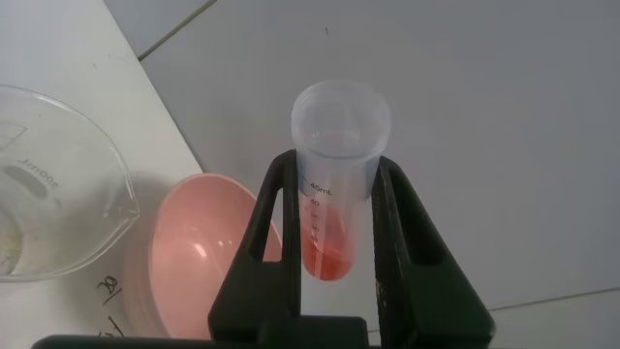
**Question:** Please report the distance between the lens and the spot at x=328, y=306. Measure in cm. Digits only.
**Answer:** 38.6

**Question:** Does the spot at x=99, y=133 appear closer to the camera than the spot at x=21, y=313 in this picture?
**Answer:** no

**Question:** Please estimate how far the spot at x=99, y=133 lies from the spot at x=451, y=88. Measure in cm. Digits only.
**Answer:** 30.3

